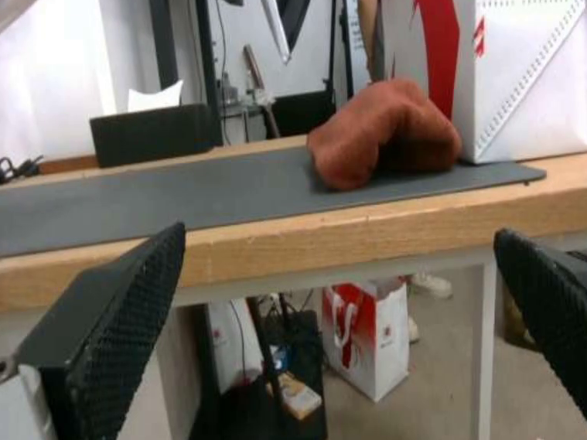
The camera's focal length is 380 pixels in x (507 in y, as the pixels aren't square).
Q: How far from the small red-and-white bag at x=363, y=335 is pixel x=115, y=17? Reply in plain English.
A: Approximately 40.6 inches.
Q: Estimate how far from the lens pixel x=424, y=407 is. Reply in plain English.
A: I'd say 49.3 inches.
Q: Give a pixel on the towel, and its distance along the optical axis in inches.
A: x=383, y=141, 12.8 inches
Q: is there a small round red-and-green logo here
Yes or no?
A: no
